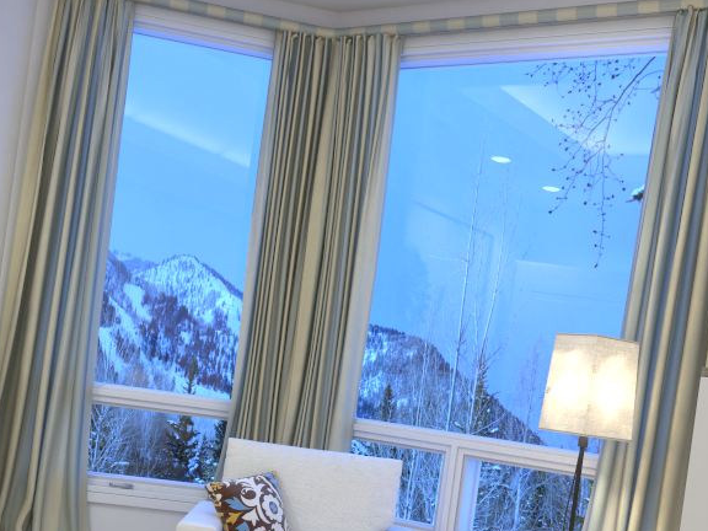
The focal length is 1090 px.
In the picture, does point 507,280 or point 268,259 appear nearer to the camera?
point 507,280

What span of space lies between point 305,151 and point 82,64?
95cm

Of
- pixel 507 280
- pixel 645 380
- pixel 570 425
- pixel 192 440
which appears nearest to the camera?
pixel 570 425

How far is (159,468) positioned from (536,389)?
1577 mm

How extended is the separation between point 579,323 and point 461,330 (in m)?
0.48

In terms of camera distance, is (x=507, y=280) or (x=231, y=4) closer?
(x=507, y=280)

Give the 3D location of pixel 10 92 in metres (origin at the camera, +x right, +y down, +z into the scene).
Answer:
(-1.35, -0.67, 4.34)

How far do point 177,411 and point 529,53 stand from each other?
198 cm

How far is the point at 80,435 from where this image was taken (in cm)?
428

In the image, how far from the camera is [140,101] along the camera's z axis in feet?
15.0

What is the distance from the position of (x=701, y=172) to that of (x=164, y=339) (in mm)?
2195

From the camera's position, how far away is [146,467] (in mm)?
4404

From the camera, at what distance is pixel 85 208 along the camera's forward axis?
433cm

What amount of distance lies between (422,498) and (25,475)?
1573mm

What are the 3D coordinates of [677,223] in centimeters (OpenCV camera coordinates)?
(109, -14, 374)

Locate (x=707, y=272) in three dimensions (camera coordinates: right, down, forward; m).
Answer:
(1.15, 0.03, 3.61)

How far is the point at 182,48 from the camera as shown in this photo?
465 cm

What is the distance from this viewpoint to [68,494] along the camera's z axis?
4.23 metres

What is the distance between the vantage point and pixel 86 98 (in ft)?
14.4

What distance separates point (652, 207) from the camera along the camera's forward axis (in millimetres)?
3758

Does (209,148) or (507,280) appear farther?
(209,148)

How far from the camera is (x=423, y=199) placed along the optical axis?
444 cm

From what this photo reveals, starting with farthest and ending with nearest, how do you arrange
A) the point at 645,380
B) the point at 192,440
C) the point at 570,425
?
the point at 192,440
the point at 645,380
the point at 570,425
